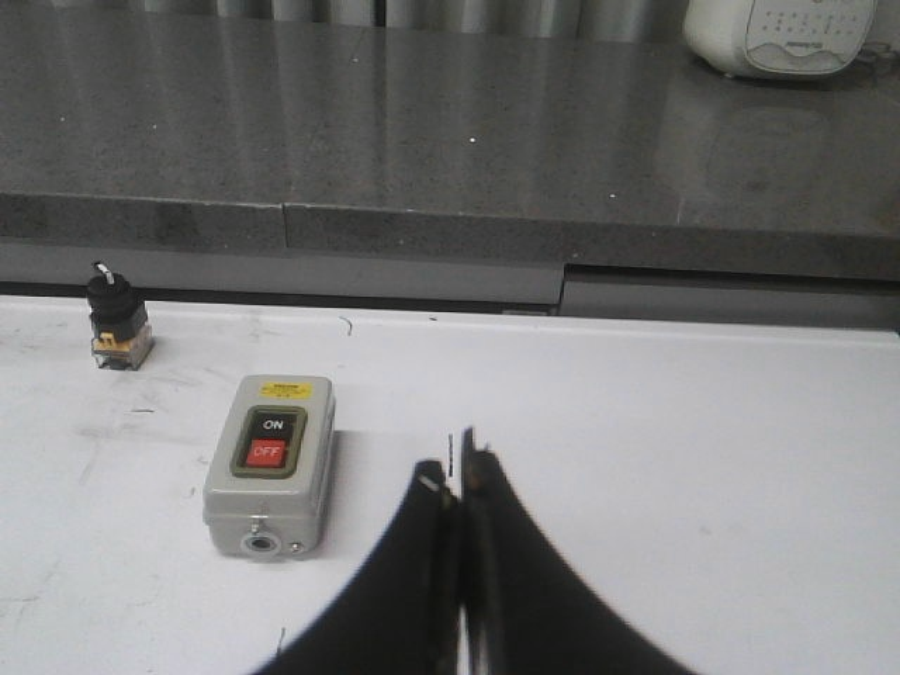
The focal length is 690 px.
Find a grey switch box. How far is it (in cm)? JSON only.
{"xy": [270, 467], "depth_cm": 35.8}
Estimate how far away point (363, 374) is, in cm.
51.0
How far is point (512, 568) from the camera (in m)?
0.078
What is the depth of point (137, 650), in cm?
33.0
